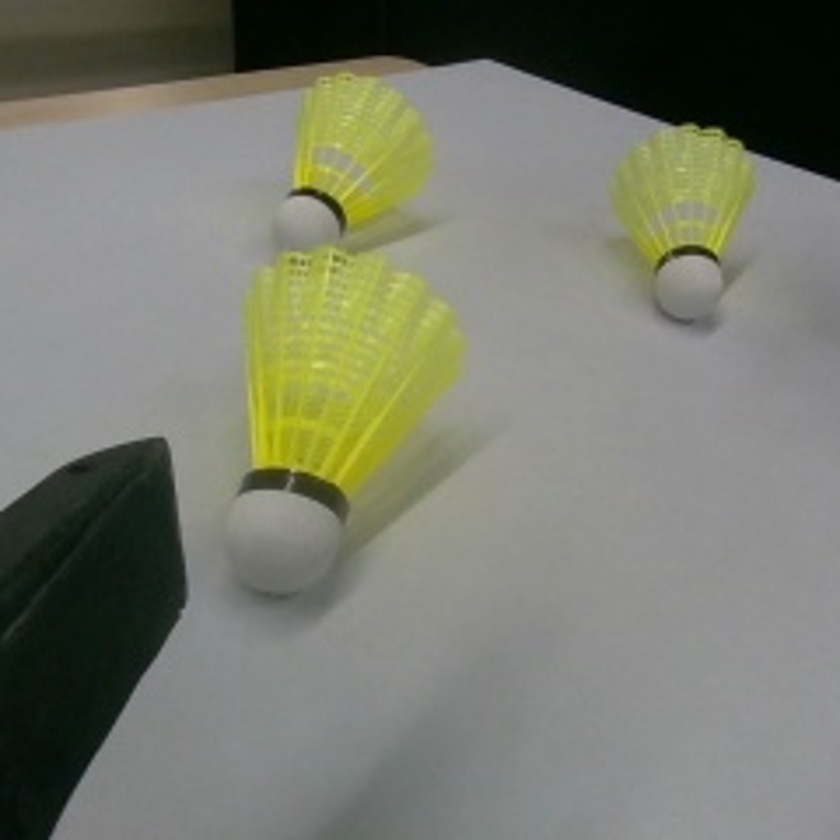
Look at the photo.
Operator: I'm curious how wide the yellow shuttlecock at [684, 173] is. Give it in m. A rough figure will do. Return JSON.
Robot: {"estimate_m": 0.06}
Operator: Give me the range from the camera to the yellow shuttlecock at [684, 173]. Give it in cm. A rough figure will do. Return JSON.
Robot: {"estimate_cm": 32}
